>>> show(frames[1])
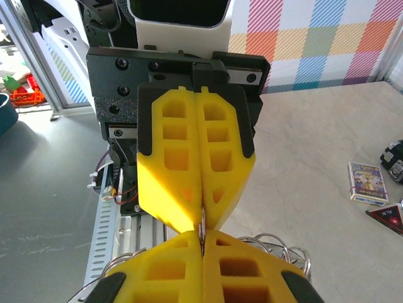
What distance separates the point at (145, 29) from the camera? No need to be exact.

approx. 13 cm

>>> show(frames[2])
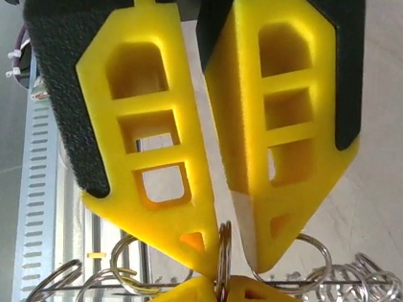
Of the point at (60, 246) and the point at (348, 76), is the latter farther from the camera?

no

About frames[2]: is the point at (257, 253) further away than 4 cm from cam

yes

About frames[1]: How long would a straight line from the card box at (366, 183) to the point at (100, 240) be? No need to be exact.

approx. 52 cm

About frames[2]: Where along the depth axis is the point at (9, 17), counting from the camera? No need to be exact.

approx. 53 cm

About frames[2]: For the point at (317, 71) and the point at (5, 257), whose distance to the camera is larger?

the point at (5, 257)

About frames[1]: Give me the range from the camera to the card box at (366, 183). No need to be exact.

approx. 48 cm

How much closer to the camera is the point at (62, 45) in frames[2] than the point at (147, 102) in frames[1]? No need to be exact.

4 cm

